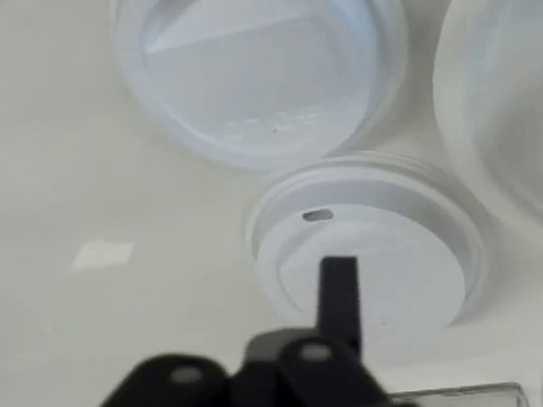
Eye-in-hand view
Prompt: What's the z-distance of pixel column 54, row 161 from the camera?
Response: 308 millimetres

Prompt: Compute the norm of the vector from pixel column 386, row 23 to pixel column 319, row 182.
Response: 62 millimetres

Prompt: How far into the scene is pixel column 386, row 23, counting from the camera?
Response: 233 millimetres

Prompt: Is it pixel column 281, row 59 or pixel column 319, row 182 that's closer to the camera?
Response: pixel column 281, row 59

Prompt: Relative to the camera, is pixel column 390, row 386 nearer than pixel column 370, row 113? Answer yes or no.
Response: no

